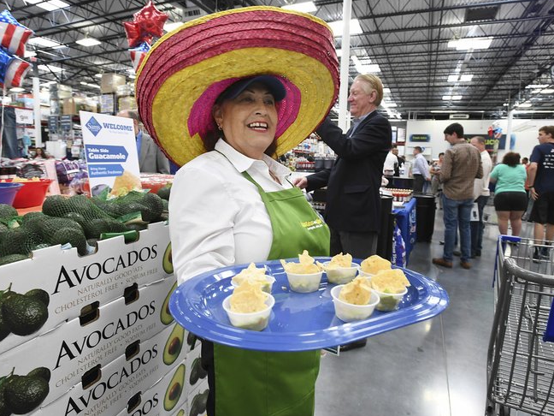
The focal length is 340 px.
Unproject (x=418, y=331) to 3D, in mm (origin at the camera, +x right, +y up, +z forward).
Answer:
(1335, -1165, 3272)

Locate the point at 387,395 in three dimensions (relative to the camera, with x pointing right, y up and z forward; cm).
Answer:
(76, -128, 238)

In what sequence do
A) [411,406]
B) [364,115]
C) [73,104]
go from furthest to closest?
[73,104], [364,115], [411,406]

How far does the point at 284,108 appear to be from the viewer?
173 centimetres

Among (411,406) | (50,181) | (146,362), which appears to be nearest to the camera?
(146,362)

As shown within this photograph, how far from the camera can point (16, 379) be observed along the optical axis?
92 cm

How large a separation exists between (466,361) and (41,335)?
9.73 feet

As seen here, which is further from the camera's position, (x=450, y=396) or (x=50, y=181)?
(x=450, y=396)

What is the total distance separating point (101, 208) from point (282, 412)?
1084 millimetres

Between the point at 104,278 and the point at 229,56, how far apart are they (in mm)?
884

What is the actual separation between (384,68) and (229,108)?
19.9 metres

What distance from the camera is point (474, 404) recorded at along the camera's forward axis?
2287 millimetres

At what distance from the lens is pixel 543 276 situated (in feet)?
3.56

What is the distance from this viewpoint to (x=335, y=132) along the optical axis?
2.55 meters

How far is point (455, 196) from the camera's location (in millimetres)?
5024

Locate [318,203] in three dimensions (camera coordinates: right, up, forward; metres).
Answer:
(0.55, 0.07, 4.59)

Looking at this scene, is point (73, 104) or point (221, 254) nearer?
point (221, 254)

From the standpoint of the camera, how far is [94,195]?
179cm

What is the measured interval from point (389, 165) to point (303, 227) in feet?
24.6

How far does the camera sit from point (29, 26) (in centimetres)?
1402

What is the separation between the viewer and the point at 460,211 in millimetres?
5160

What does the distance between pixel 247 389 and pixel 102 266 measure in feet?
2.12

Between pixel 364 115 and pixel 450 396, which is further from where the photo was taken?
pixel 364 115
